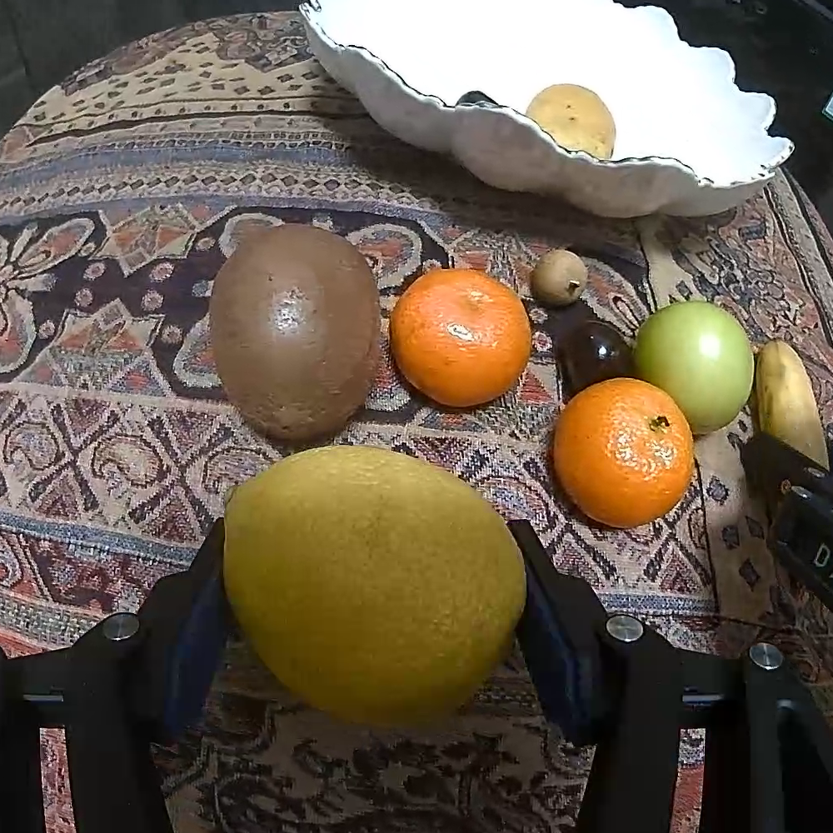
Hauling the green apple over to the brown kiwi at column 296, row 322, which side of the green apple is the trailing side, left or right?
Right.
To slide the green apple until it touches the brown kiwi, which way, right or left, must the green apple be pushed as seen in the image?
Left.
